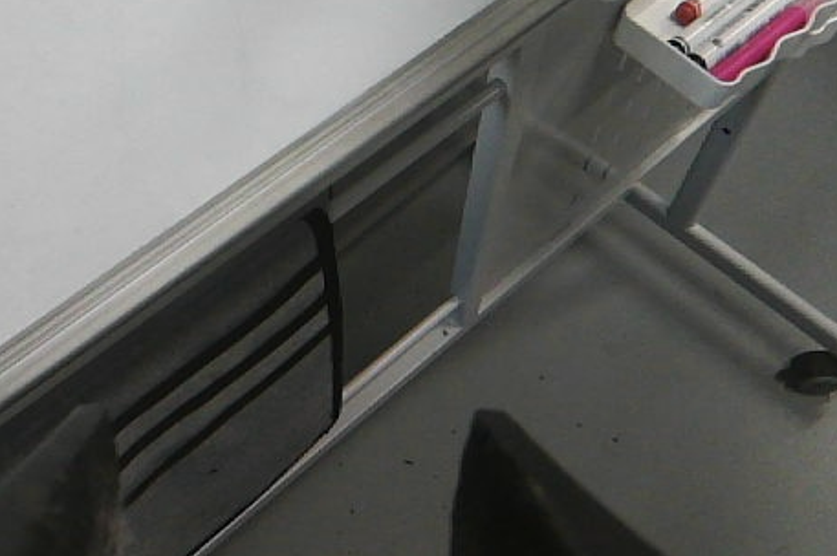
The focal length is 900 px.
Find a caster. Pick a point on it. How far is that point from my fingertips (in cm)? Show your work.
Where the fingertips would meet: at (287, 472), depth ≈ 11.6 cm
Caster: at (815, 372), depth ≈ 113.2 cm
Ahead = object depth - fingertip depth = 113.2 - 11.6 = 101.6 cm
Right of the fingertips ≈ 65.3 cm
Down from the fingertips ≈ 16.1 cm
Straight-line distance = sqrt(ahead^2 + right^2 + down^2) = sqrt(101.6^2 + 65.3^2 + 16.1^2) = 121.8 cm
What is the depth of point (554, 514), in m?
0.086
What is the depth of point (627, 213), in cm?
131.1
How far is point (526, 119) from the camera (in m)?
0.569
